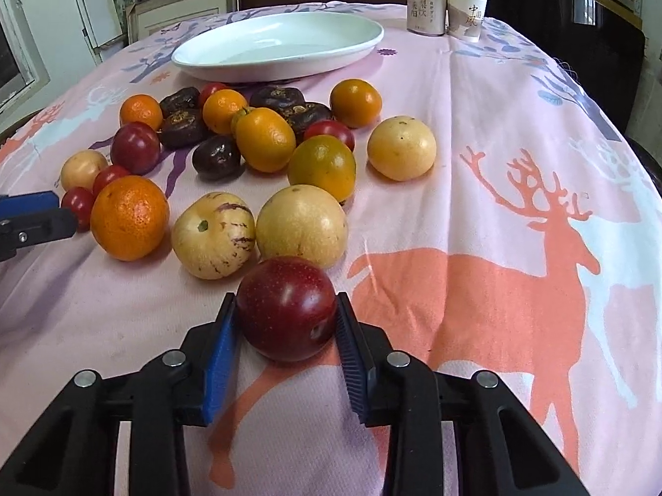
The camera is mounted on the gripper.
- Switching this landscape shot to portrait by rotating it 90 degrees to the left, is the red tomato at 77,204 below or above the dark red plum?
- Below.
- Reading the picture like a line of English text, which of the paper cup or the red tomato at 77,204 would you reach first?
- The red tomato.
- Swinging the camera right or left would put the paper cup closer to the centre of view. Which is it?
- Right.
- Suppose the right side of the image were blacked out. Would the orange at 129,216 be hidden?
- No.
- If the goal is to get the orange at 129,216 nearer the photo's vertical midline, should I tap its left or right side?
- Left.
